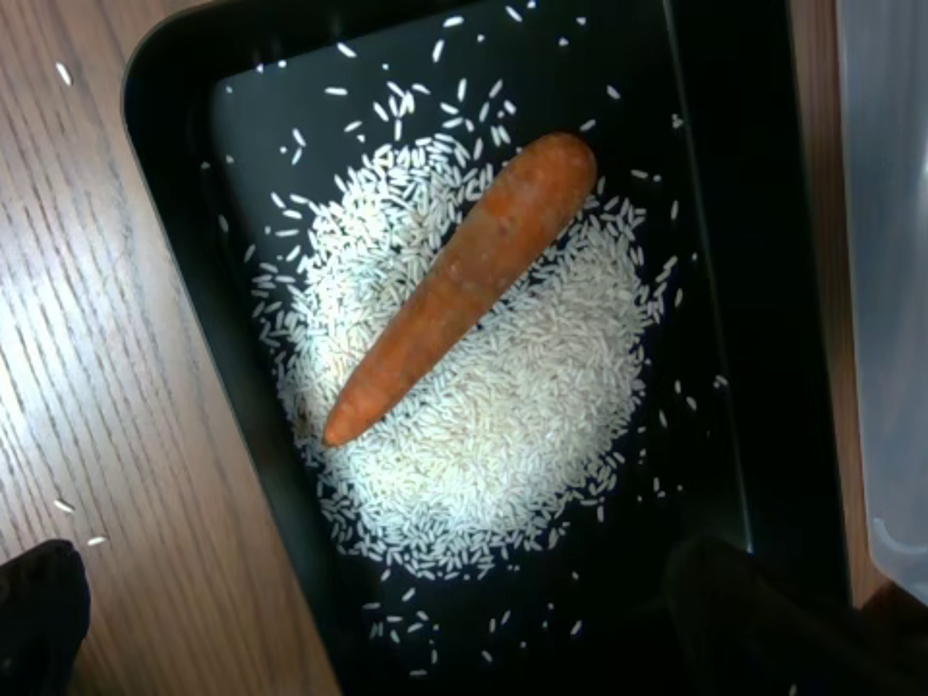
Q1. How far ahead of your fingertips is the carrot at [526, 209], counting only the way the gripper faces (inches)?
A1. 4.8 in

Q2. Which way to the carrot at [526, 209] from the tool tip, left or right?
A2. right

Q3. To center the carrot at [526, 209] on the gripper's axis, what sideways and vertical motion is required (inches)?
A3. 1.9 in right / 1.0 in up

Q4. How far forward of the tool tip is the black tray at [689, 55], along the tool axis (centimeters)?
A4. 16.2 cm

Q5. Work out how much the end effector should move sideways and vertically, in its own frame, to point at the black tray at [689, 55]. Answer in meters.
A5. 0.107 m right / 0.069 m up

